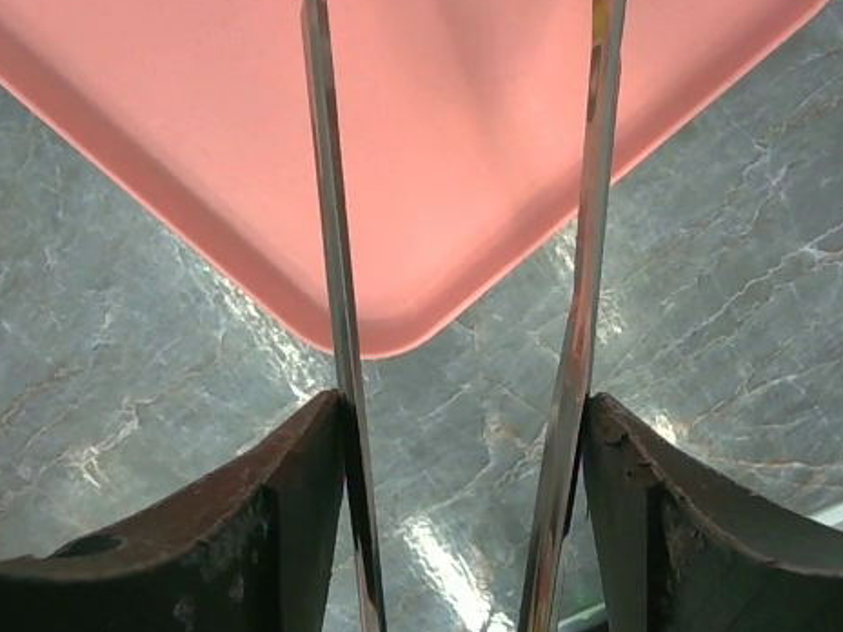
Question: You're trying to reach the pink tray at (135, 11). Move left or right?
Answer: left

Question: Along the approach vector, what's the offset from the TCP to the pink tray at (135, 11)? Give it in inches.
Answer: 4.7

